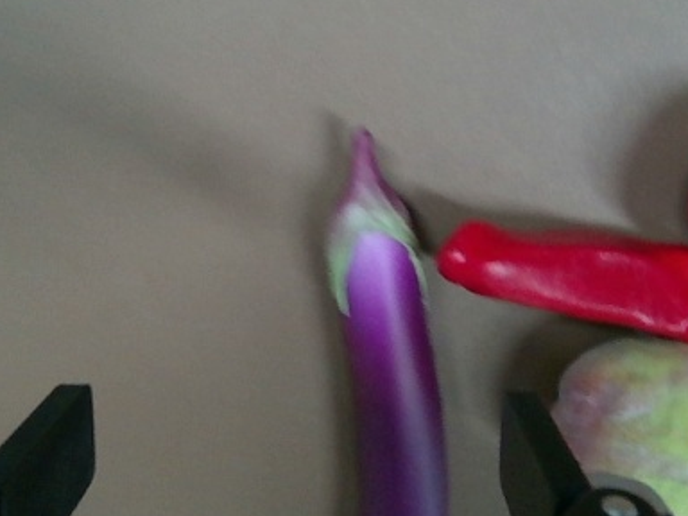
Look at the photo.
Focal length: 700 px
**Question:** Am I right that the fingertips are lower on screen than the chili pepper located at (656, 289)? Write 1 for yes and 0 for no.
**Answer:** 1

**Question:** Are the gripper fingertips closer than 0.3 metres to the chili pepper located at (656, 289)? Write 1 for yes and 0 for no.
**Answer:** 1

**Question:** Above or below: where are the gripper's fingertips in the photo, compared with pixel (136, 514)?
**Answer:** above

